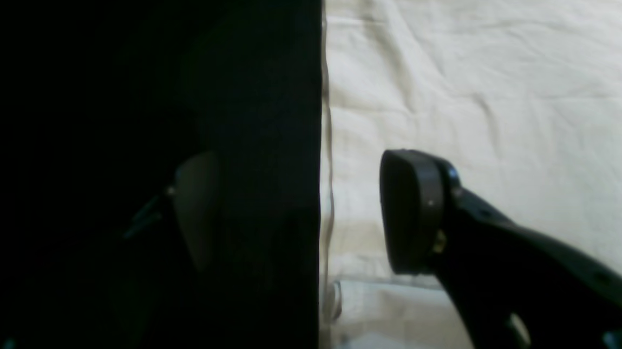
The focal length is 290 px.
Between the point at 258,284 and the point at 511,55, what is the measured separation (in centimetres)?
25.0

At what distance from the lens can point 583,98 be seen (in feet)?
0.708

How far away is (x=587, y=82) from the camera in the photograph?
21.7cm

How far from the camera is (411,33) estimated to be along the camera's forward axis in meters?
0.223

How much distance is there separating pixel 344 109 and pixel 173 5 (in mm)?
159

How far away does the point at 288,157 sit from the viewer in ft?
0.701

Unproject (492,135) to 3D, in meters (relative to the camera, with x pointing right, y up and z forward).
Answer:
(0.130, 0.028, 0.213)

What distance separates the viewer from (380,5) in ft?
0.745

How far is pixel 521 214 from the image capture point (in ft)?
0.679

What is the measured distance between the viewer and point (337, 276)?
203 millimetres

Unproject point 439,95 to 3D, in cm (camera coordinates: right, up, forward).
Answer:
(9.4, 5.7, 21.7)

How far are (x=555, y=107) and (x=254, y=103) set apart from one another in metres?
0.220

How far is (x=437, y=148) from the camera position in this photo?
213 mm

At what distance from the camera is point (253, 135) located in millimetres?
217

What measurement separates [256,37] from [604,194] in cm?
27.9

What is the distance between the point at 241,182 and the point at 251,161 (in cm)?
1.7

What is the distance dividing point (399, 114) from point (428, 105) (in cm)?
2.2

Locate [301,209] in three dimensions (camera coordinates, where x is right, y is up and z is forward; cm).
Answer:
(-0.7, -2.5, 20.9)
